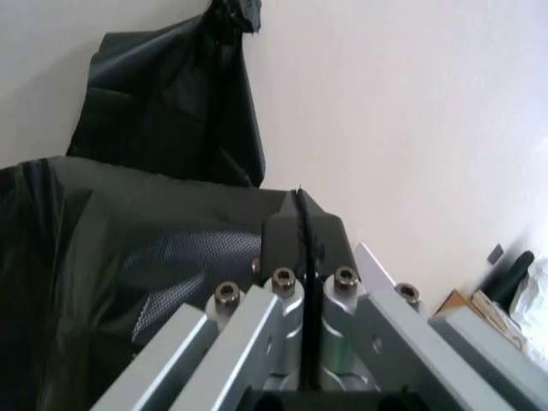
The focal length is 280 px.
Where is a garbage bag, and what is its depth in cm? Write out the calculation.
Position in the image: (168, 110)
Endpoints: (86, 93), (250, 93)
Size in pixels = 250 - 86 = 164 px
Real size ≈ 21.4 cm
Distance = focal length * real size / size in pixels = 280 * 21.4 / 164 = 36.5 cm
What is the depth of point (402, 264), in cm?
103.8
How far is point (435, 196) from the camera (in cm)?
93.8
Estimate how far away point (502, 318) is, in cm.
139.8
